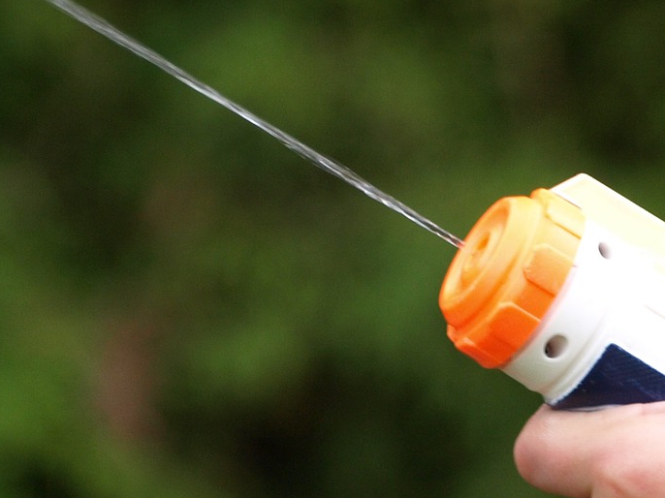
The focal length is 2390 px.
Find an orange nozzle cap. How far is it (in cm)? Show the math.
Position in the image: (511, 274)
Edges: (466, 353), (555, 194)
Apparent size = √((555 − 466)² + (353 − 194)²) = 182 px
Actual size ≈ 4.1 cm
Depth = focal length × actual size ÷ apparent size = 2390 × 4.1 ÷ 182 = 53.8 cm
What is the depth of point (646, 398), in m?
0.541
